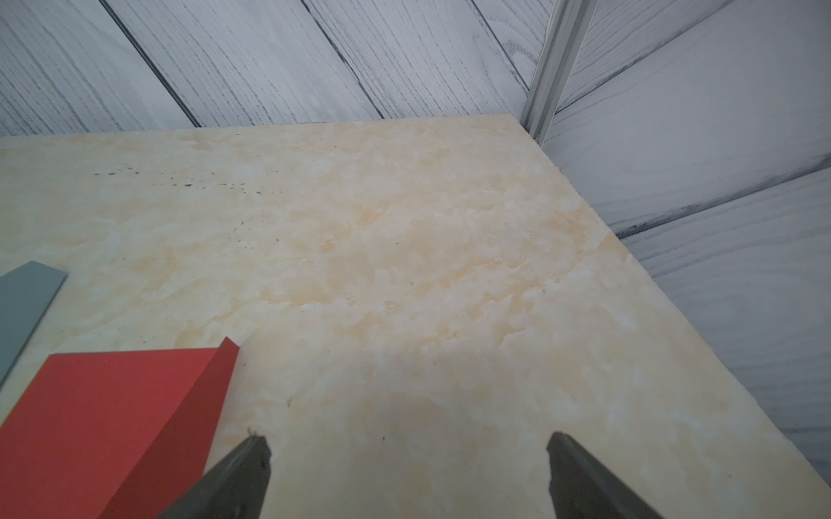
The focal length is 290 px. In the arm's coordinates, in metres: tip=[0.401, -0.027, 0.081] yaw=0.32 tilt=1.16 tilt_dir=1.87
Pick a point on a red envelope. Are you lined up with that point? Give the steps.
Red envelope: at (104, 405)
Spot straight below the gripper: (404, 475)
Gap right in the picture ≈ -0.150 m
Gap up in the picture ≈ 0.022 m
Picture right, in the arm's axes = (cos(yaw), sin(yaw)) = (cos(0.32), sin(0.32)) = (0.949, 0.315)
Picture up, in the arm's axes = (-sin(yaw), cos(yaw)) = (-0.315, 0.949)
Move = gap right * picture right + gap up * picture up = -0.150 * (0.949, 0.315) + 0.022 * (-0.315, 0.949) = (-0.149, -0.026) m
Goal = tip + move = (0.401, -0.027) + (-0.149, -0.026) = (0.252, -0.053) m
Distance to move = sqrt((-0.149)^2 + (-0.026)^2) = 0.151 m
Lined up (within 0.02 m)? 0.151 >= 0.02, so no
